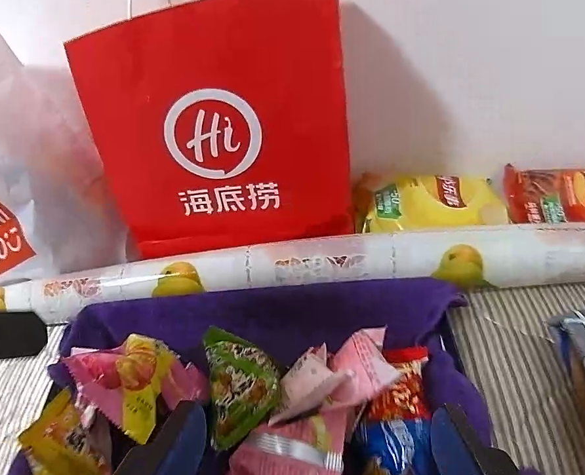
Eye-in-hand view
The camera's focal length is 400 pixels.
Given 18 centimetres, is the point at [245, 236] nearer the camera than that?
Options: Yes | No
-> No
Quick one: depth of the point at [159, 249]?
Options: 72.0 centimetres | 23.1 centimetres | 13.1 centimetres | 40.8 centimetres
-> 40.8 centimetres
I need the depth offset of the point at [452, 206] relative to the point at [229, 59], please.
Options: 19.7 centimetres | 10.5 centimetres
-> 10.5 centimetres
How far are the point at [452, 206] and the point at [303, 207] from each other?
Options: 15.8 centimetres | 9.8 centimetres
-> 15.8 centimetres
